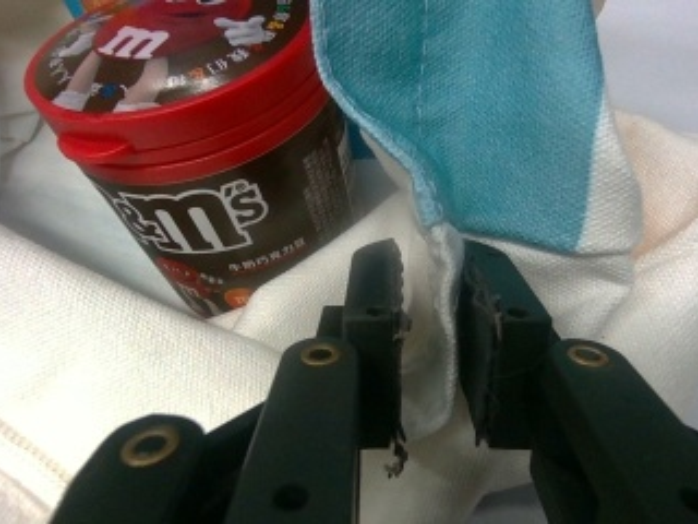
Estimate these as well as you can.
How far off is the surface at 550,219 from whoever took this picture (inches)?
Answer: 3.5 inches.
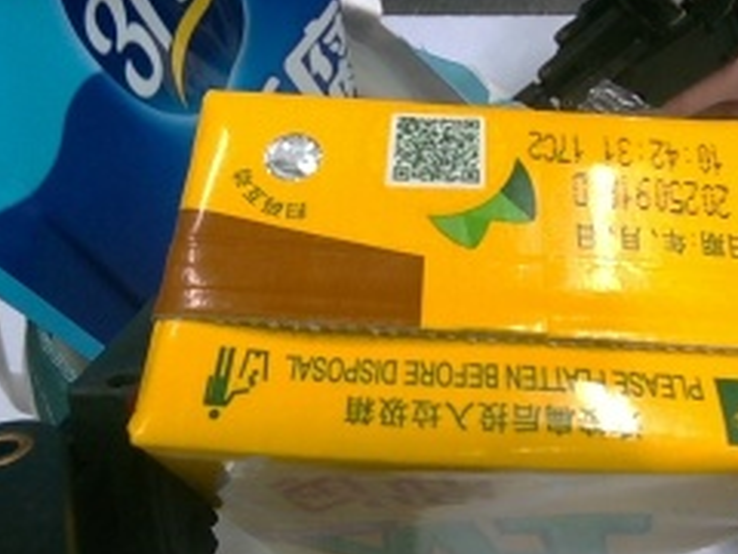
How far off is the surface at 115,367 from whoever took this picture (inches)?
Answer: 3.1 inches.
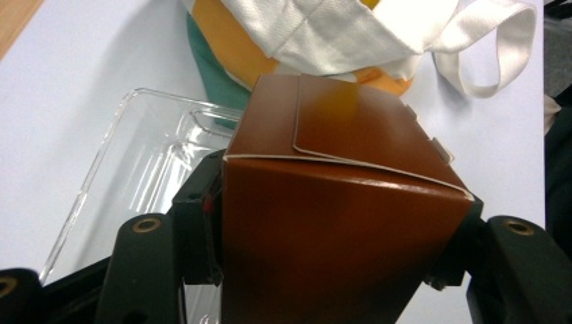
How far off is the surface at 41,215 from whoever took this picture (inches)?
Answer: 8.9 inches.
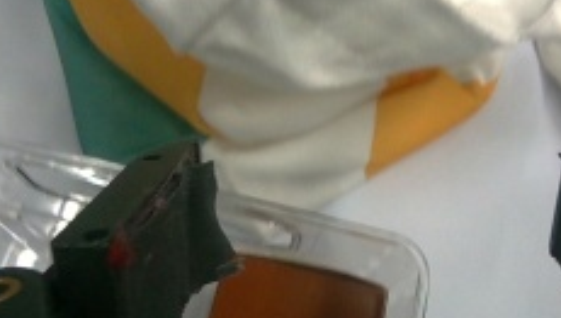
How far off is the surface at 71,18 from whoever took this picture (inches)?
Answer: 9.3 inches.
